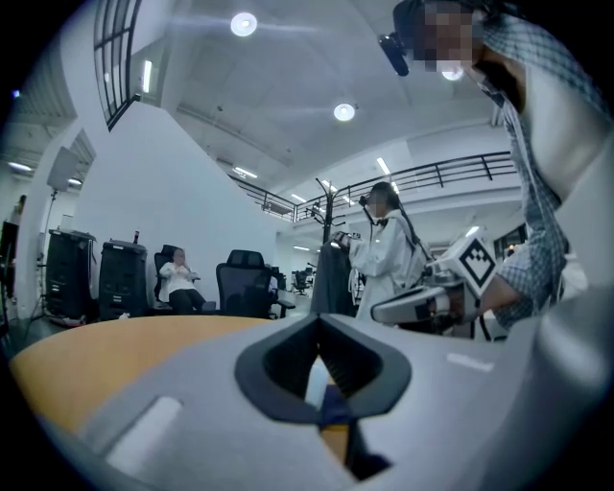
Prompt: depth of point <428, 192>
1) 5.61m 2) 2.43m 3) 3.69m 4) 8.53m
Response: 2

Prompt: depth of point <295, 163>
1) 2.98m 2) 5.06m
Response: 2

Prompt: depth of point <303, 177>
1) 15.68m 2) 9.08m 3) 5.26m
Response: 3

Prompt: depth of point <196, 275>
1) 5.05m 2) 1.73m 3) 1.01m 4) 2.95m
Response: 2

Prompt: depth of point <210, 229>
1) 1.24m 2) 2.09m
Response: 2

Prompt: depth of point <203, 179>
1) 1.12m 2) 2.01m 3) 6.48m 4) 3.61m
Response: 2

